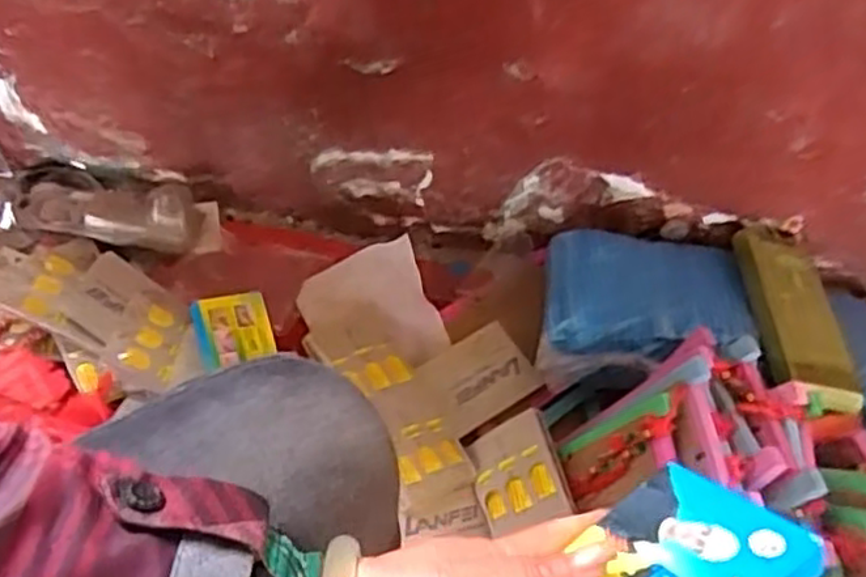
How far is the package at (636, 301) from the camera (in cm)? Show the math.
Endpoints: (544, 296), (748, 301)
True size ≈ 21.0 cm
Apparent size = √((748 - 544)² + (301 - 296)²) = 204 px
Focal length ≈ 830 px
Distance = focal length · true size / apparent size = 830 · 21.0 / 204 = 85.4 cm
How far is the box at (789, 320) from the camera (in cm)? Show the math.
Endpoints: (739, 231), (859, 394)
True size ≈ 20.2 cm
Apparent size = √((859 - 739)² + (394 - 231)²) = 202 px
Distance = focal length · true size / apparent size = 830 · 20.2 / 202 = 83.0 cm
